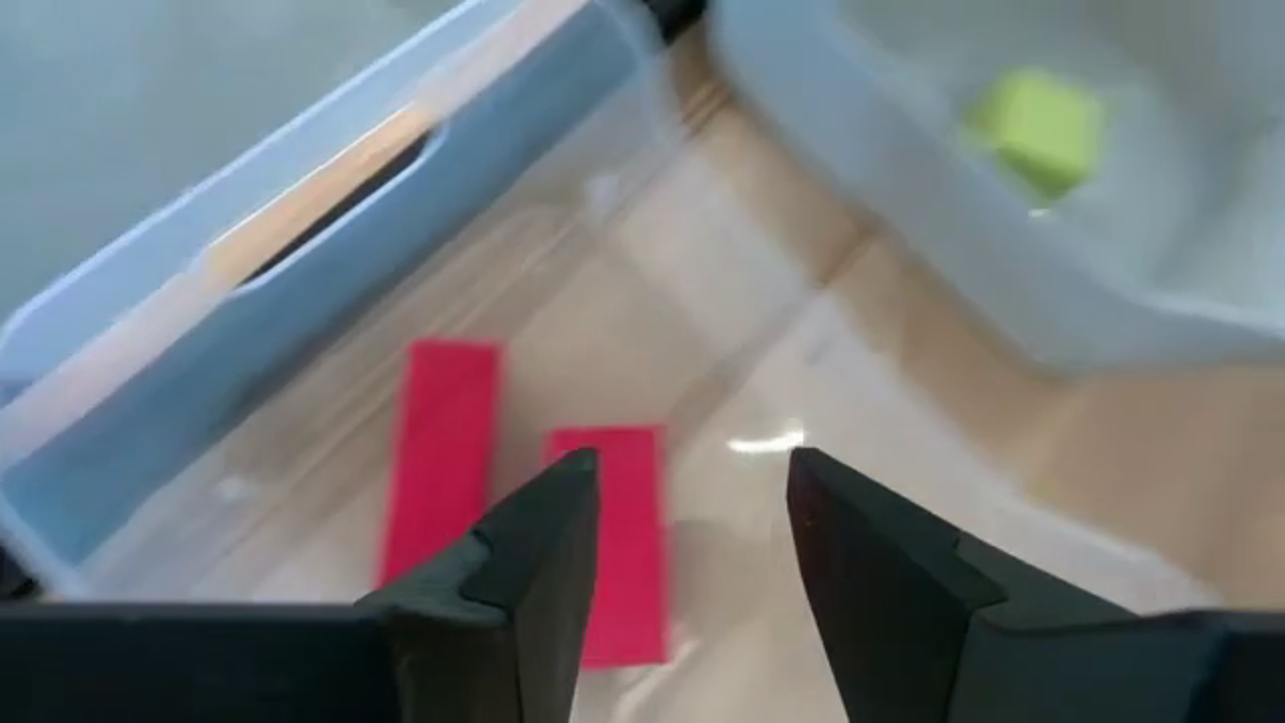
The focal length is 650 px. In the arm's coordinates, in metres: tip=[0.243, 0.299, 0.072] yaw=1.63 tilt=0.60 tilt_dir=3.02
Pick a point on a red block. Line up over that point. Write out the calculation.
Red block: pixel (631, 605)
Spot straight below the gripper: (656, 497)
Offset right in the image: about -0.007 m
Offset up in the image: about -0.028 m
Image right, in the arm's axes = (cos(yaw), sin(yaw)) = (cos(1.63), sin(1.63)) = (-0.059, 0.998)
Image up, in the arm's axes = (-sin(yaw), cos(yaw)) = (-0.998, -0.059)
Move = offset right * image right + offset up * image up = -0.007 * (-0.059, 0.998) + (-0.028) * (-0.998, -0.059) = (0.028, -0.005) m
New position = tip + move = (0.243, 0.299) + (0.028, -0.005) = (0.271, 0.294) m
Distance to move = sqrt(0.028^2 + (-0.005)^2) = 0.028 m
Lined up already (within 0.02 m)? 0.028 >= 0.02, so no
